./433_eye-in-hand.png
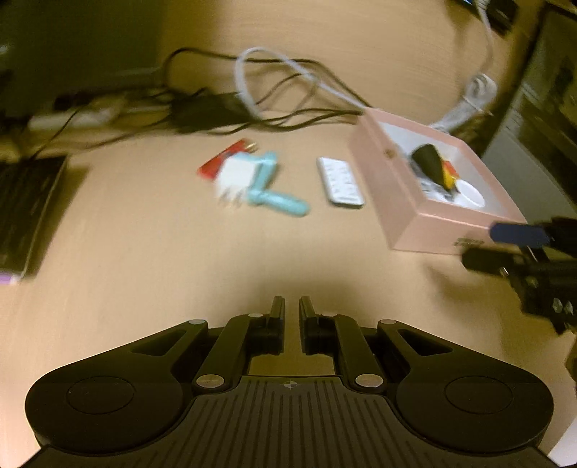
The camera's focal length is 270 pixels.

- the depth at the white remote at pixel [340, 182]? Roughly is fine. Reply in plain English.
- About 296mm from the camera.
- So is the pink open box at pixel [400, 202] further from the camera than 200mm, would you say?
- yes
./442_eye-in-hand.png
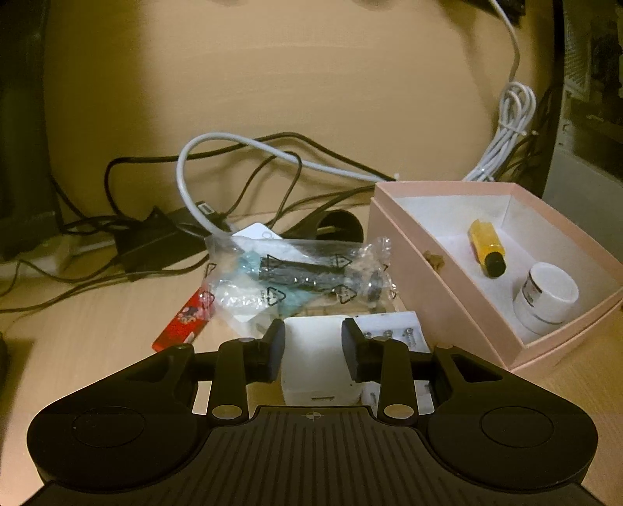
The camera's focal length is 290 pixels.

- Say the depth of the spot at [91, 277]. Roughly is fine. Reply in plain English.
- Looks like 229mm.
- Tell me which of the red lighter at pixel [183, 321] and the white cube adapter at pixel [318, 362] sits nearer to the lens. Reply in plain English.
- That's the white cube adapter.
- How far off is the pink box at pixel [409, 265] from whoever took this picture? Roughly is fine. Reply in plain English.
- 203mm, roughly.
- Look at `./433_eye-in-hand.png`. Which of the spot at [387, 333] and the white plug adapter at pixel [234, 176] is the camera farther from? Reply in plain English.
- The white plug adapter at pixel [234, 176] is more distant.
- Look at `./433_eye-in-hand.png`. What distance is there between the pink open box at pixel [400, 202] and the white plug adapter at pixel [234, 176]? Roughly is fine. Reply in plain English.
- Around 157mm, point to point.
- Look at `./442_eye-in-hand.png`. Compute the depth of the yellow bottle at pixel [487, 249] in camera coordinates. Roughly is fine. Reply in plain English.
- The yellow bottle at pixel [487, 249] sits about 248mm away.
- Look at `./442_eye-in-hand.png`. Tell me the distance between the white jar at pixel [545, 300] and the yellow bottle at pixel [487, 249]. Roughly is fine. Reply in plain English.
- 88mm or so.
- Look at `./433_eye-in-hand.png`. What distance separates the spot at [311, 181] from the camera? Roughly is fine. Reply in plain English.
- Estimated at 296mm.
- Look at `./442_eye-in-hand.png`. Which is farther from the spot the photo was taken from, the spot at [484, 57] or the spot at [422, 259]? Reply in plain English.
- The spot at [484, 57] sits farther back.
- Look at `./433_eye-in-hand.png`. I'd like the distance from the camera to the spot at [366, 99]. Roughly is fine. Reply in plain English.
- The spot at [366, 99] sits about 397mm away.
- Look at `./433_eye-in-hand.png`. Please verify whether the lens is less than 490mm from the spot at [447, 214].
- yes
